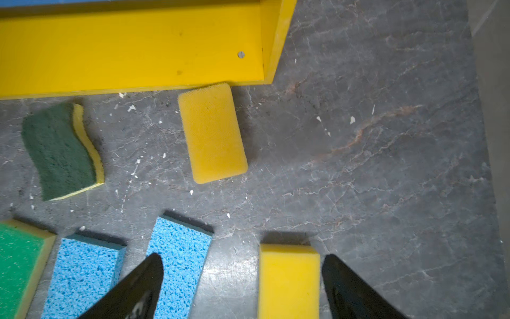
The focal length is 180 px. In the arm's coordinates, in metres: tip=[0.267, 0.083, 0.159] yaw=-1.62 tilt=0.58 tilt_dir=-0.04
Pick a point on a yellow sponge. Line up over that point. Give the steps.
Yellow sponge: pixel (289, 278)
Where the gripper would land: (247, 212)
Error right in the image ≈ 0.050 m
Error up in the image ≈ -0.067 m
Image right, in the arm's axes = (cos(yaw), sin(yaw)) = (cos(-1.62), sin(-1.62)) = (-0.049, -0.999)
Image up, in the arm's axes = (-sin(yaw), cos(yaw)) = (0.999, -0.049)
Move = error right × image right + error up × image up = 0.050 × (-0.049, -0.999) + (-0.067) × (0.999, -0.049) = (-0.069, -0.047) m
Target = tip + move = (0.267, 0.083) + (-0.069, -0.047) = (0.198, 0.036) m
Distance to move = √((-0.069)² + (-0.047)²) = 0.083 m
Lined up before moving (within 0.02 m)? 0.083 ≥ 0.02, so no
